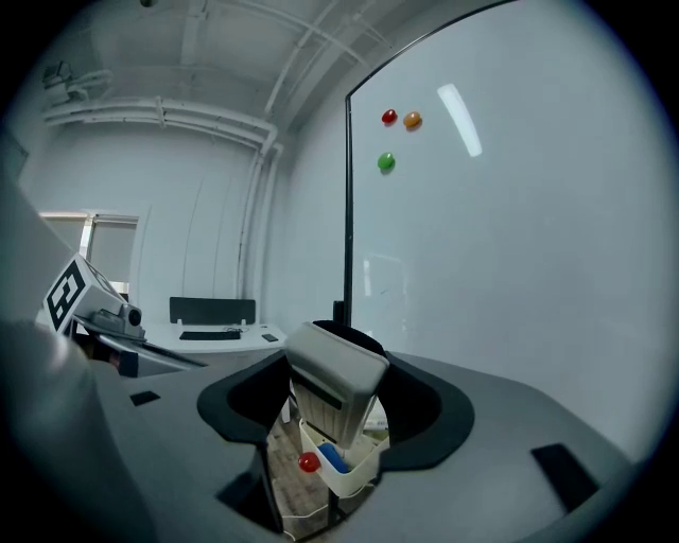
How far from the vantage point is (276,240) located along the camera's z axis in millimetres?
1738

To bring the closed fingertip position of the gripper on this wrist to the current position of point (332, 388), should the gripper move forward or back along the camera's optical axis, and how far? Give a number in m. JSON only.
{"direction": "back", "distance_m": 0.042}

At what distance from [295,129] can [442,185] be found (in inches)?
110.77

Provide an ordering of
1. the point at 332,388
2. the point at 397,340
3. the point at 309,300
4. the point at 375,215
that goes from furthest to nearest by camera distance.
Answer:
the point at 309,300, the point at 375,215, the point at 397,340, the point at 332,388

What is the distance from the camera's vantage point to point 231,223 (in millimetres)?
1469

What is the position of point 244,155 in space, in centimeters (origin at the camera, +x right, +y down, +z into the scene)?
(-110.7, -142.4, 153.1)

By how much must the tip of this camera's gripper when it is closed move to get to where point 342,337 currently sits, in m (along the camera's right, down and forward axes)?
(0.010, -0.017, -0.022)

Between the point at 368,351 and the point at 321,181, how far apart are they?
132.6 cm

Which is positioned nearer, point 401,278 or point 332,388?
point 332,388

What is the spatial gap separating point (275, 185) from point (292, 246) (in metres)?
0.941

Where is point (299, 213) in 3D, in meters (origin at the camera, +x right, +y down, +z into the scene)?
(-0.338, -0.550, 1.423)

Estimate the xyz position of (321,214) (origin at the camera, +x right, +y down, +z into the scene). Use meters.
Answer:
(-0.100, -0.413, 1.103)

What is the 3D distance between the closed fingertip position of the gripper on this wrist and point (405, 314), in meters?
0.123

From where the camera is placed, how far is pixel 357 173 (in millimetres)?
279

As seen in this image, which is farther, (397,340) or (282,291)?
(282,291)

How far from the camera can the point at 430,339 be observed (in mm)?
156

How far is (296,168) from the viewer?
169.6 centimetres

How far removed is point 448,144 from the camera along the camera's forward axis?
0.141m

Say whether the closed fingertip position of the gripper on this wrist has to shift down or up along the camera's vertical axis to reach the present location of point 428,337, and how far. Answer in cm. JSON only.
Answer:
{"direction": "down", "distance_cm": 2.1}

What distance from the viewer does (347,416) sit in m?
0.065

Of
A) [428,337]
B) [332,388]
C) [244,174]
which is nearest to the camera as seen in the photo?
[332,388]

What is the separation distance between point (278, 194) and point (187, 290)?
1448mm

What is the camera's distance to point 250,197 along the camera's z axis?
1572 mm

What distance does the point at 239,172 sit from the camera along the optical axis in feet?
4.952

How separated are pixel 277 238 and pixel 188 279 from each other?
3.354 feet

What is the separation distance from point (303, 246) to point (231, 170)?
1350mm

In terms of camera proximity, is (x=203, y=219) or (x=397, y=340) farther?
(x=203, y=219)
